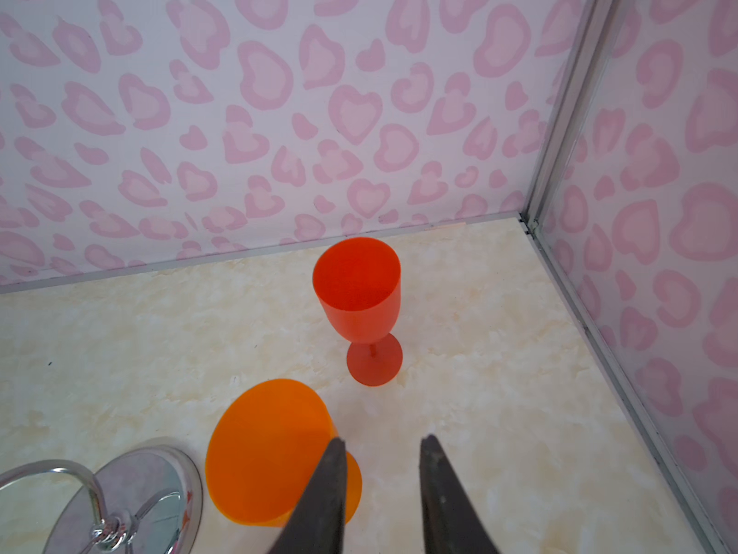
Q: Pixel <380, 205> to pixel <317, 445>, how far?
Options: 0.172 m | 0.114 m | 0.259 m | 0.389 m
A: 0.389 m
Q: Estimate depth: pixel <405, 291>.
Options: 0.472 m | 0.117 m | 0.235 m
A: 0.472 m
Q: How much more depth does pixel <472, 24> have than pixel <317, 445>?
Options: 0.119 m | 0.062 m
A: 0.119 m
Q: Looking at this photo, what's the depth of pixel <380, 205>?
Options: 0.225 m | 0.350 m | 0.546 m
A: 0.546 m
